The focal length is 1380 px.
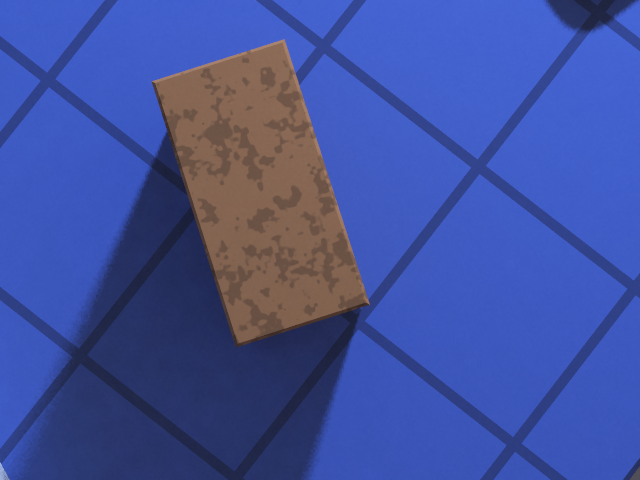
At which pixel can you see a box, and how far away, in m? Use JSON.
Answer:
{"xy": [260, 193], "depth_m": 0.339}

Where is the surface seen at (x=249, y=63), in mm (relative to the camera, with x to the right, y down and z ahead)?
(-17, -44, 340)

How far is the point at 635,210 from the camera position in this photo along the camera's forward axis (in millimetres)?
396

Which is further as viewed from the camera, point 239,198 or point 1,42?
point 1,42

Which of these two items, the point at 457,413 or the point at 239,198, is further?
the point at 457,413

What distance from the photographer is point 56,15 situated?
398mm

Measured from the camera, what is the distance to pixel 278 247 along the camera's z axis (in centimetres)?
33.8

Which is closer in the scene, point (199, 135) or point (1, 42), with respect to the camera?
point (199, 135)

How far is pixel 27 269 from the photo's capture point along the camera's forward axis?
1.296 ft

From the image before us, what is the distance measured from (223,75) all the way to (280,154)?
2.4 cm

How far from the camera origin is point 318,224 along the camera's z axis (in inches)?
13.32

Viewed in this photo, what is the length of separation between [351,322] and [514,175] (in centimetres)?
6.3

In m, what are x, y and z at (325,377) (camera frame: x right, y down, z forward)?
(0.002, 0.039, 0.394)

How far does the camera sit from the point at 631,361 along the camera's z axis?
39.4cm

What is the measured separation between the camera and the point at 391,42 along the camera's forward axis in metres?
0.398

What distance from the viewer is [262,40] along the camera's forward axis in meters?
0.398

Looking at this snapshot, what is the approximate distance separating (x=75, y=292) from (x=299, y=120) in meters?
0.096
